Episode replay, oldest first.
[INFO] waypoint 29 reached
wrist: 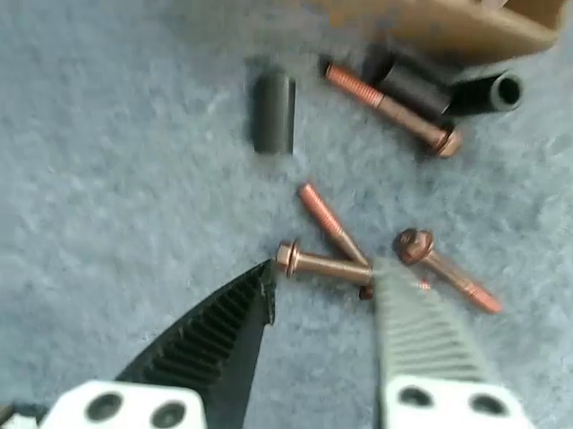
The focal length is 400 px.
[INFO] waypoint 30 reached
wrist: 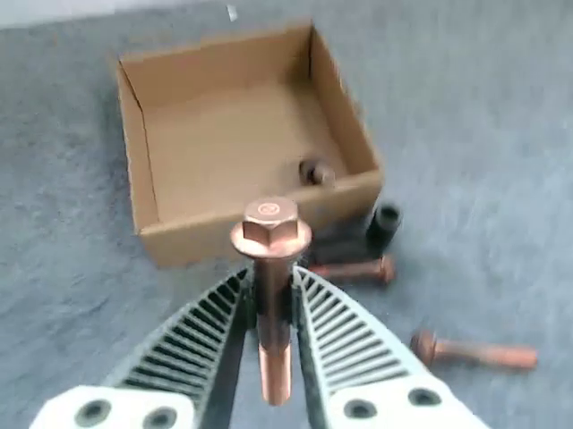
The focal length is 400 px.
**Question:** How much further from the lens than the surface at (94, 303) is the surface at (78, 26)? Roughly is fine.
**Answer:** Around 13 cm deeper.

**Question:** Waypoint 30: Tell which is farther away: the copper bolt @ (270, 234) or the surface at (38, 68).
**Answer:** Looks like the surface at (38, 68).

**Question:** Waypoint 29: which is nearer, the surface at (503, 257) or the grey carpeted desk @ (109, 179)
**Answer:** The grey carpeted desk @ (109, 179), by the look of it.

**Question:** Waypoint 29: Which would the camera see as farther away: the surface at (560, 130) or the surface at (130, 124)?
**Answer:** It would be the surface at (560, 130).

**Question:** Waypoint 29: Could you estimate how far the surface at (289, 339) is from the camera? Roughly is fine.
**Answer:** 21 cm or so.

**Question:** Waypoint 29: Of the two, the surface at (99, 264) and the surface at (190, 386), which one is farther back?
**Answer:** My answer is the surface at (99, 264).

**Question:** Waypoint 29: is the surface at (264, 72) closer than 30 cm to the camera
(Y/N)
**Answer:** Y

